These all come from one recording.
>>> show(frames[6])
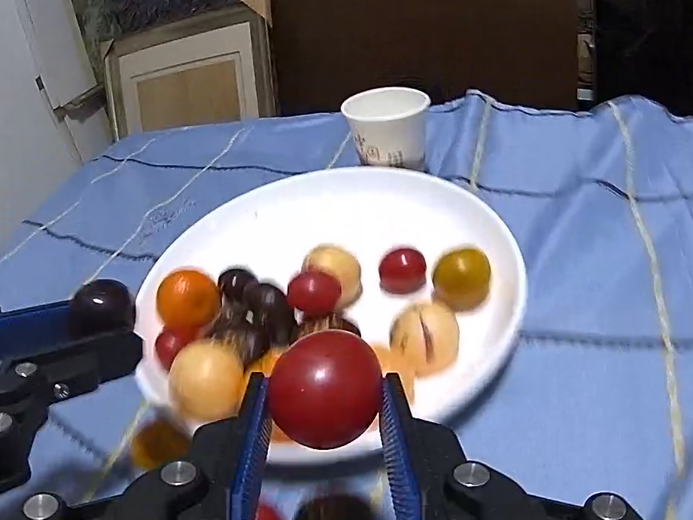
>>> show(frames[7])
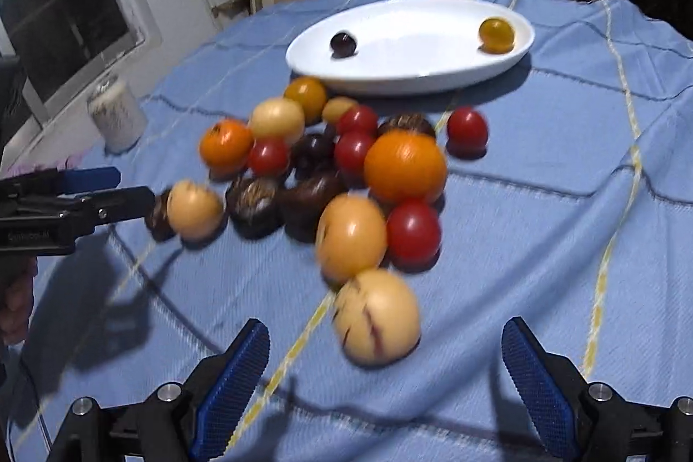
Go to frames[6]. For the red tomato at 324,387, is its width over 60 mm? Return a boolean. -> False
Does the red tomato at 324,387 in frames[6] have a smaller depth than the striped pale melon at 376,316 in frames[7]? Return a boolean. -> True
